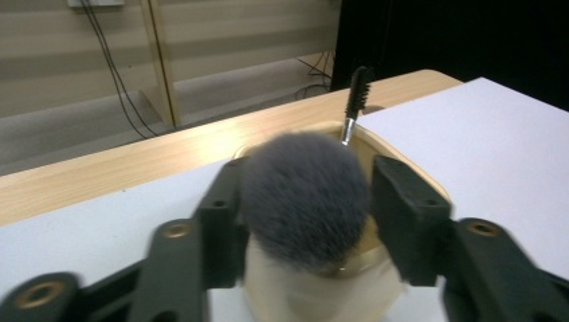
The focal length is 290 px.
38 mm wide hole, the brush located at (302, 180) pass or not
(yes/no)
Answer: Yes
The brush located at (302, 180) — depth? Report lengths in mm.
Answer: 65 mm
